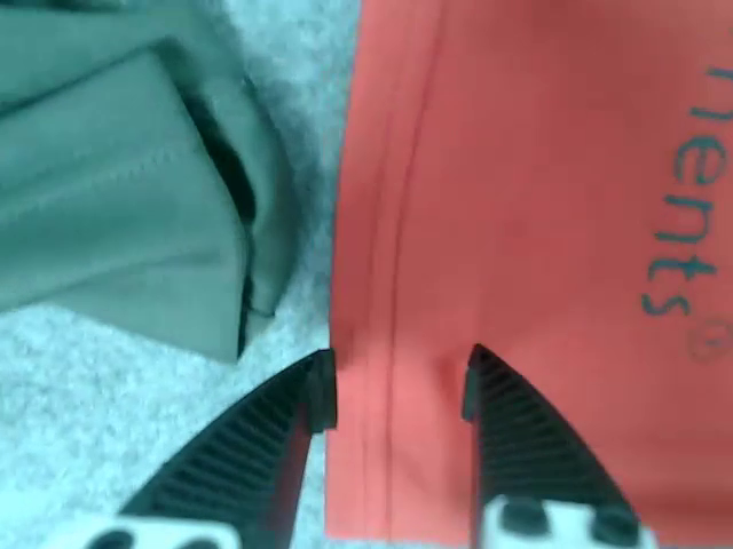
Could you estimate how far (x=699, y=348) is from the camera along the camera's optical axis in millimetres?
132

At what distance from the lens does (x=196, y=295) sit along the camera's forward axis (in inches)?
4.37

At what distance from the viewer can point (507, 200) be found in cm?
12.0

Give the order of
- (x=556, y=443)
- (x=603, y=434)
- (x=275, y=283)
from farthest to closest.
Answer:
(x=603, y=434) > (x=275, y=283) > (x=556, y=443)

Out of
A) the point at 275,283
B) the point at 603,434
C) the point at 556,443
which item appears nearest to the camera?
the point at 556,443

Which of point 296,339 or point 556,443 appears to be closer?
point 556,443

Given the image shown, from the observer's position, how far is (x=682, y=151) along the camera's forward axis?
0.12 metres

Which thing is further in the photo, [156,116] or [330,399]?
[330,399]

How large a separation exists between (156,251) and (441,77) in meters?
0.07

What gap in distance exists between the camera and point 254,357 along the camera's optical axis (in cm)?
14.0

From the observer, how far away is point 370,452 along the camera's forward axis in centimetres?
13.8

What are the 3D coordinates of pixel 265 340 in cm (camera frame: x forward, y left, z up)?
(13.8, 2.7, -1.7)

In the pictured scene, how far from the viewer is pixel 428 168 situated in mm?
117

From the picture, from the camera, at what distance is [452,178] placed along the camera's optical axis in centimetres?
11.8

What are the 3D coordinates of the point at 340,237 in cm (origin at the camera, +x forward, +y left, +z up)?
(12.2, 0.6, 0.9)

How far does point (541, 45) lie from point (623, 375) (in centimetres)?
8.4

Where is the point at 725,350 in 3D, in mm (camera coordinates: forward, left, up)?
(133, -93, -19)

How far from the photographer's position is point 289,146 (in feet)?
0.41

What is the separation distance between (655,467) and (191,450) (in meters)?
0.12

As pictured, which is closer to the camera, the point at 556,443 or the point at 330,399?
the point at 556,443

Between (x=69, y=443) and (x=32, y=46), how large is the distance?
106 millimetres

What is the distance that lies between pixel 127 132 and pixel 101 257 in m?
0.03

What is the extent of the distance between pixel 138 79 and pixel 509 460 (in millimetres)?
97
